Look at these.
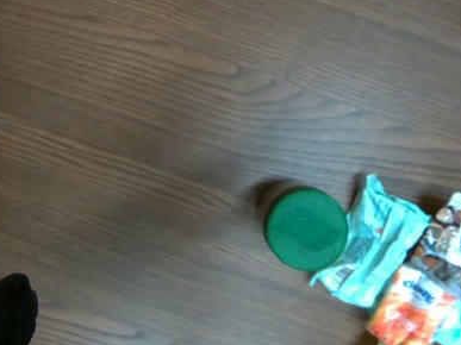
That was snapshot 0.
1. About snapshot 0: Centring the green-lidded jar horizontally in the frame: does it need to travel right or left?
left
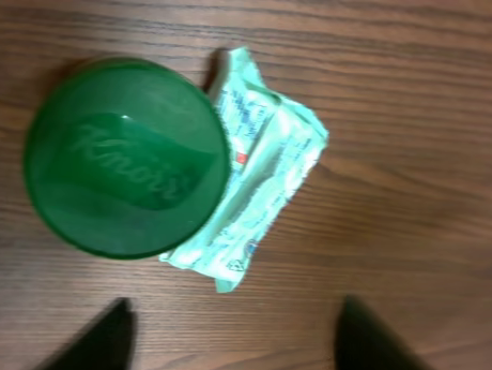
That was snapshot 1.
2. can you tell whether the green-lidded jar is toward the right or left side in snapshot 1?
left
